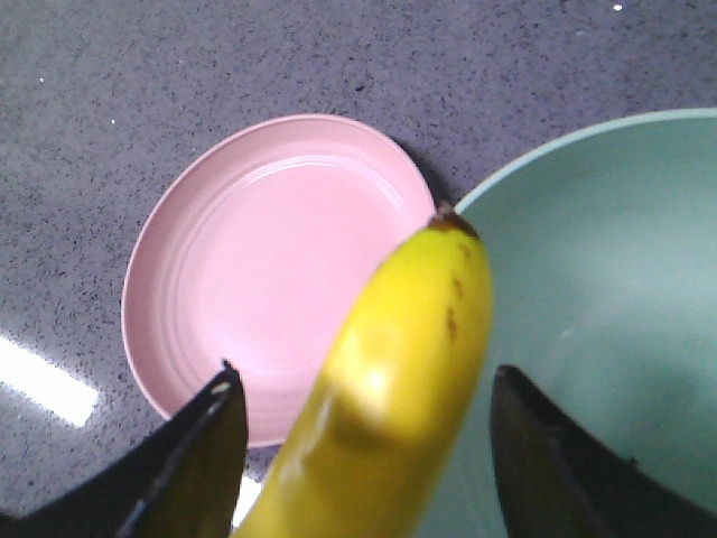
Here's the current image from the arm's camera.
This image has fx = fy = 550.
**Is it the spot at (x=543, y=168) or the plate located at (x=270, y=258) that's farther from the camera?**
the plate located at (x=270, y=258)

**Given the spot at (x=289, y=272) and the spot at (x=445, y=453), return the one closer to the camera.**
the spot at (x=445, y=453)

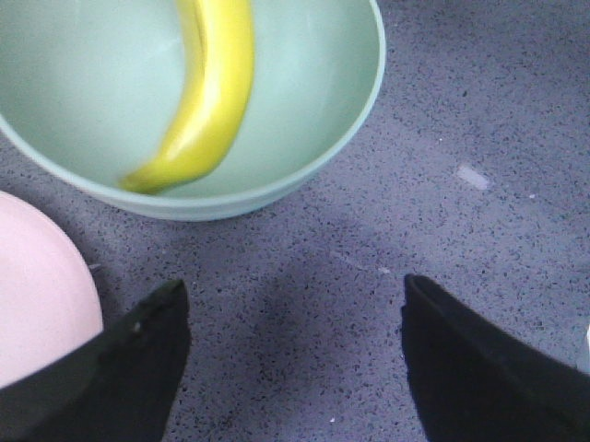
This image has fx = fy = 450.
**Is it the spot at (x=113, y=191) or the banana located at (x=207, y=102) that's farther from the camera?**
the banana located at (x=207, y=102)

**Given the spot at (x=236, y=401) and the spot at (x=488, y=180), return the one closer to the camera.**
the spot at (x=236, y=401)

